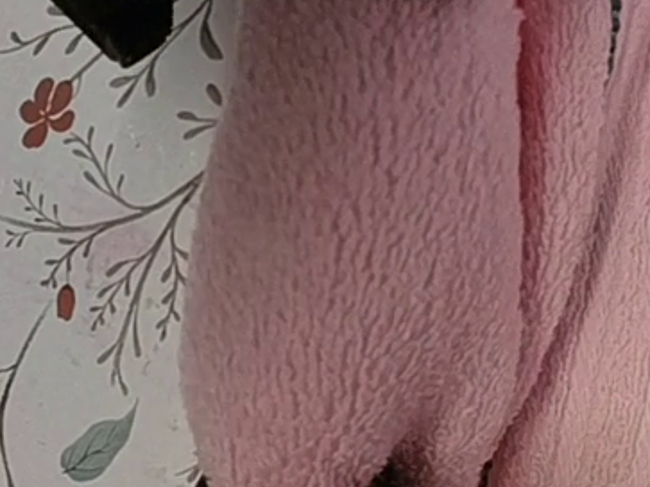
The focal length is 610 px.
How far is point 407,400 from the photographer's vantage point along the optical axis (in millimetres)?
79

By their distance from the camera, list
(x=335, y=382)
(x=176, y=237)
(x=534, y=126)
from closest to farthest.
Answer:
1. (x=335, y=382)
2. (x=534, y=126)
3. (x=176, y=237)

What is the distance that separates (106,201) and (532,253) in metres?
0.094

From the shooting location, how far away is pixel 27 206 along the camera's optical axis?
0.455 ft

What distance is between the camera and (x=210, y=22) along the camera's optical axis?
13.4 cm

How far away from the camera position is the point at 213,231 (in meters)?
0.083

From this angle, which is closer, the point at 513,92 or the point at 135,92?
the point at 513,92

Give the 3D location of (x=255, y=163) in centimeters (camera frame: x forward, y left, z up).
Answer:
(7.9, 0.9, 1.0)

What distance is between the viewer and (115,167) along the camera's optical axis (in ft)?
0.445

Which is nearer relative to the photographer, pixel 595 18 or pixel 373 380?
pixel 373 380

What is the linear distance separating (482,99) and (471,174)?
0.010 m

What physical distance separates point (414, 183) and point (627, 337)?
5.6 cm

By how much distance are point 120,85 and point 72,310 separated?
0.055 meters

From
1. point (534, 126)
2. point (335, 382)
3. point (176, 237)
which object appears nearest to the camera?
point (335, 382)

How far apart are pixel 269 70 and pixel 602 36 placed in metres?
0.064

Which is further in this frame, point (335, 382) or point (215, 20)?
point (215, 20)

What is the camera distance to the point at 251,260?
0.079 m

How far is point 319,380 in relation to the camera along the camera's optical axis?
0.250 ft

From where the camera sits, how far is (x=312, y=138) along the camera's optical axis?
0.076 m

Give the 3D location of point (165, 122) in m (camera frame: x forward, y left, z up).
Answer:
(0.134, 0.036, 0.027)

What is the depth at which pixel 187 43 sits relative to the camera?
13.5cm

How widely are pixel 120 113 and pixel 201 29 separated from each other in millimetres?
28

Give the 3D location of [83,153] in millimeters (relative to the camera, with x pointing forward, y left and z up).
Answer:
(137, 58, 21)
